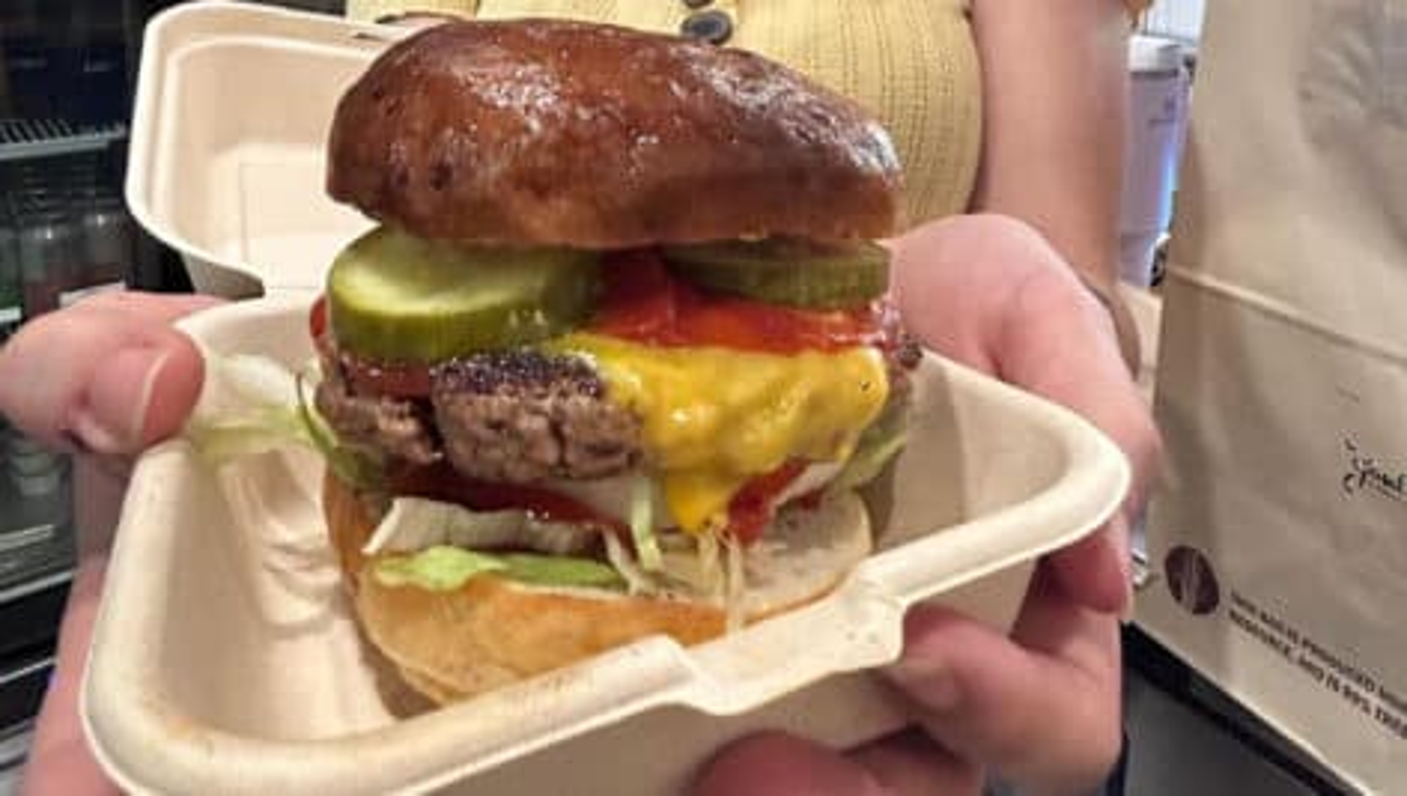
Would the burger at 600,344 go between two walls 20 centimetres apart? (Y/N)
Y
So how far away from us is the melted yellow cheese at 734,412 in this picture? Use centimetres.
42.2 centimetres
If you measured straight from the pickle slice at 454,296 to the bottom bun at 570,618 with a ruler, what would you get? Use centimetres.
6.2 centimetres
